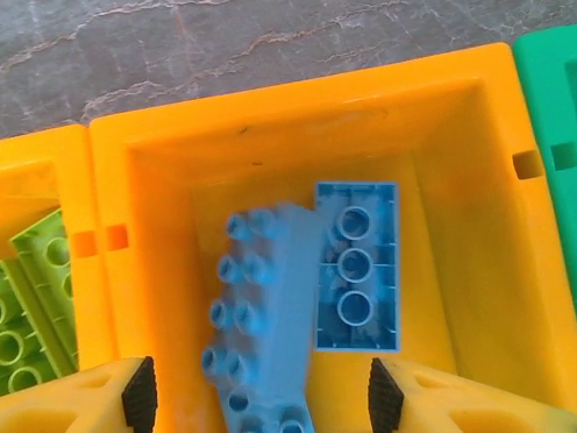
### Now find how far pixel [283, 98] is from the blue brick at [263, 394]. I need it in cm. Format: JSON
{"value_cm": 9.7}

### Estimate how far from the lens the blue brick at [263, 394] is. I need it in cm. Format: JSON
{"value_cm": 15.3}

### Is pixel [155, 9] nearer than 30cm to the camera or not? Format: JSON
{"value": true}

